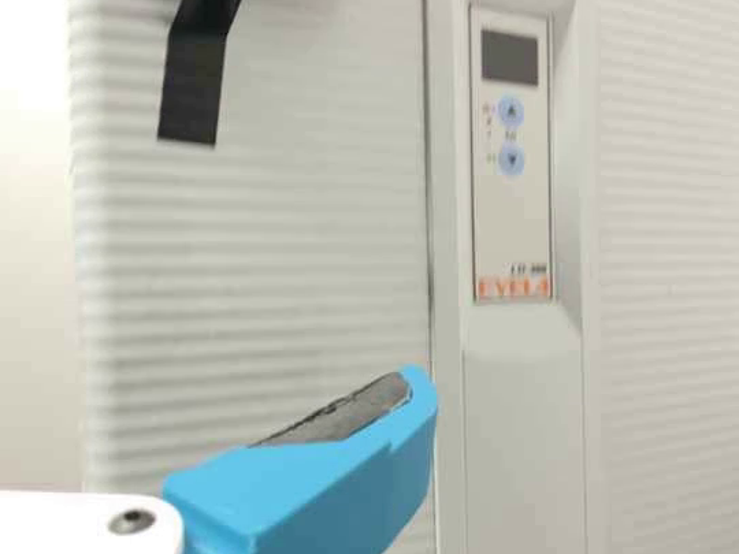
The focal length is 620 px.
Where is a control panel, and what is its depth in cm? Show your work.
Pixel: (512, 223)
Edge pixels: (510, 11), (511, 300)
Size in pixels = sqrt((511 - 510)**2 + (300 - 11)**2) = 289 px
True size ~ 11.1 cm
Distance = focal length * true size / size in pixels = 620 * 11.1 / 289 = 23.8 cm
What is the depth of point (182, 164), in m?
0.20
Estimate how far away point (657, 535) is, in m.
0.26
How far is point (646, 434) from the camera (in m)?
0.26
